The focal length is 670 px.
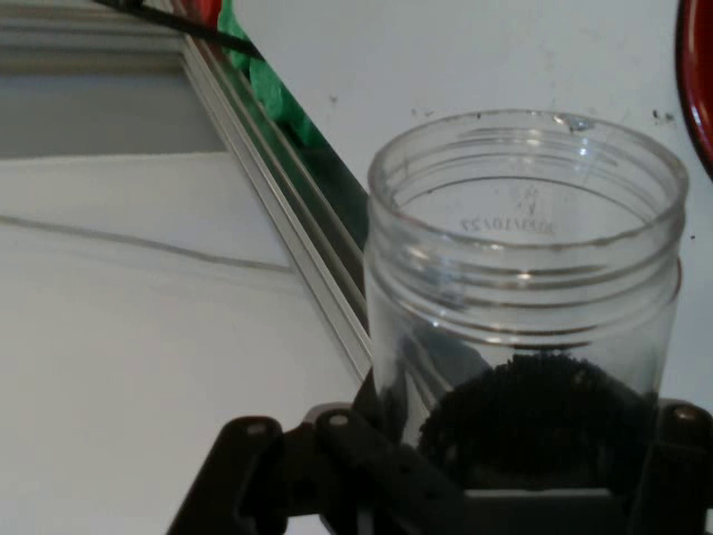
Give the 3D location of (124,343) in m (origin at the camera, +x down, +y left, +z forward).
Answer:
(0.074, 0.223, 0.650)

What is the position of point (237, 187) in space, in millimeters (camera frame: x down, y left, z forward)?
(-105, 156, 885)

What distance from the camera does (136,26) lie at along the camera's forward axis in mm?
1067

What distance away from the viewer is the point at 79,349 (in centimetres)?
63.5

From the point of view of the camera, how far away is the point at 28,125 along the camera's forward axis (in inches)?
34.94

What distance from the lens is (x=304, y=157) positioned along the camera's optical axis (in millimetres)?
854

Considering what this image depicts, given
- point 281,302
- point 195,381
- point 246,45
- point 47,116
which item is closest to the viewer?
point 195,381

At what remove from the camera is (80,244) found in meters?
0.740

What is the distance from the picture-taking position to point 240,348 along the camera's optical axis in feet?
2.218

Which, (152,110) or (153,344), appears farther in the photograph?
(152,110)

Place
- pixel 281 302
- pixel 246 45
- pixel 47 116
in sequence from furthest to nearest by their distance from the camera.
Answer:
1. pixel 47 116
2. pixel 246 45
3. pixel 281 302

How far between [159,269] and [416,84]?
389 mm

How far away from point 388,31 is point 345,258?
24.5 centimetres

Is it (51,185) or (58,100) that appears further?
(58,100)

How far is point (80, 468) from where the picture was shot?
0.544m

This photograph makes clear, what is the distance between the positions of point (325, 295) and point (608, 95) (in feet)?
1.294

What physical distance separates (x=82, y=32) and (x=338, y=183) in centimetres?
47.2

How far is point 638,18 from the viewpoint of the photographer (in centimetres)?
31.1

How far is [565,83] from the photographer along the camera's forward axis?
0.355 m

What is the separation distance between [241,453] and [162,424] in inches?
19.53

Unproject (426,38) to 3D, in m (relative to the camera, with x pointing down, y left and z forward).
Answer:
(-0.156, -0.047, 0.462)

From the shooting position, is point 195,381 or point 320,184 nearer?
point 195,381

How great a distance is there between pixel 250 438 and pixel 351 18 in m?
0.481
